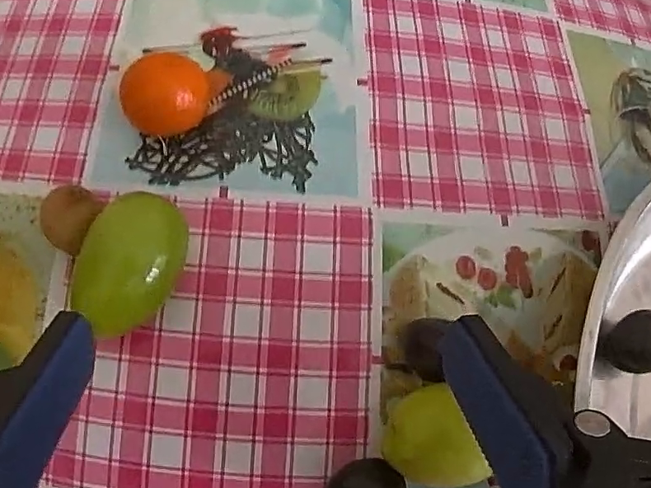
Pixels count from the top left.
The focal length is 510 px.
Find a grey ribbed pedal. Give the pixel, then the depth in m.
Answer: This photo doesn't show any grey ribbed pedal.
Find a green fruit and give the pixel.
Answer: 429,438
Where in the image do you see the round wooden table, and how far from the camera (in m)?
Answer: There isn't a round wooden table in this view.
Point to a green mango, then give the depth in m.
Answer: 130,264, 0.162 m
